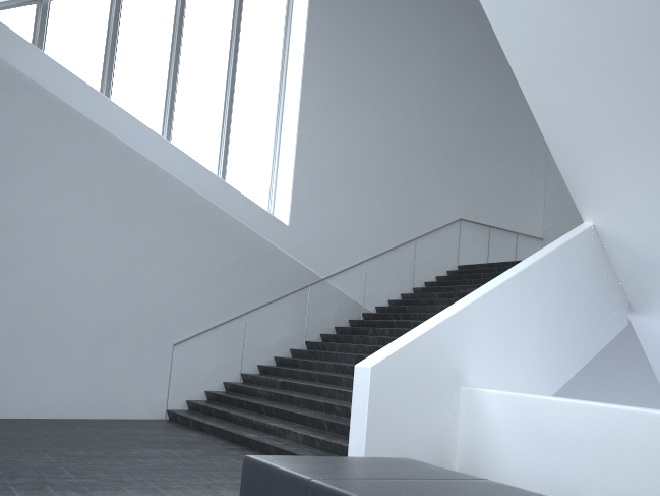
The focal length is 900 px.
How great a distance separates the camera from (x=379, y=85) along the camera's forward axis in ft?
63.7

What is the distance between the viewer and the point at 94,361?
48.4 feet

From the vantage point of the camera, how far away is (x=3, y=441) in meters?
11.1

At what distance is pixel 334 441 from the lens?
10775mm

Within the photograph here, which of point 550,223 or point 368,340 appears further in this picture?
point 550,223

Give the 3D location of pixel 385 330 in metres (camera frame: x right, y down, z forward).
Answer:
(1.02, 1.50, 16.48)

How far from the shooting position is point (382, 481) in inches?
239

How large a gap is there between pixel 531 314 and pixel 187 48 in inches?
329

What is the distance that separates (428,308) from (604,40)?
7821mm

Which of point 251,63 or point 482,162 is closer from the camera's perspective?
point 251,63

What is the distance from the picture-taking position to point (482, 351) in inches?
452

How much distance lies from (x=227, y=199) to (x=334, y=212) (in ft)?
8.78

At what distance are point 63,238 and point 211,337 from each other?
3294 millimetres

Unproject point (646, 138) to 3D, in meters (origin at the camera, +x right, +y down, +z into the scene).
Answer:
(4.02, -1.40, 11.30)

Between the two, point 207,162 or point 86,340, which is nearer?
point 86,340

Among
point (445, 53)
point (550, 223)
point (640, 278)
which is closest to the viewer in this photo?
point (640, 278)

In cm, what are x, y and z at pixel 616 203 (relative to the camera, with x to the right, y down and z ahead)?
(423, -66, 1315)

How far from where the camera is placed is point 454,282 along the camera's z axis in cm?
1918

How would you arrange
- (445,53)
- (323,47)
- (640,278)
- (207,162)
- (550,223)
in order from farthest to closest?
(550,223)
(445,53)
(323,47)
(207,162)
(640,278)

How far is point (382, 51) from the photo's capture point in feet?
64.0

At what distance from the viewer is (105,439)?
12.1 metres

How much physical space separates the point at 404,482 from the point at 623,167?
7585mm

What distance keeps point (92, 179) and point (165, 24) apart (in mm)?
3531
